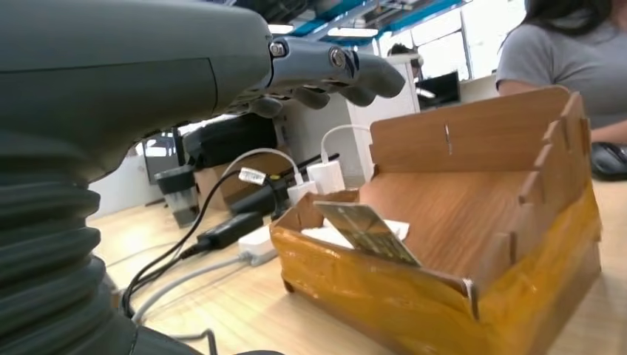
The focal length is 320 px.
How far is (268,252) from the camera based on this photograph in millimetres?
409

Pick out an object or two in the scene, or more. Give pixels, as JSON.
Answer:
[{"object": "box", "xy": [473, 245]}, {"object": "patterned card", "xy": [365, 231]}]
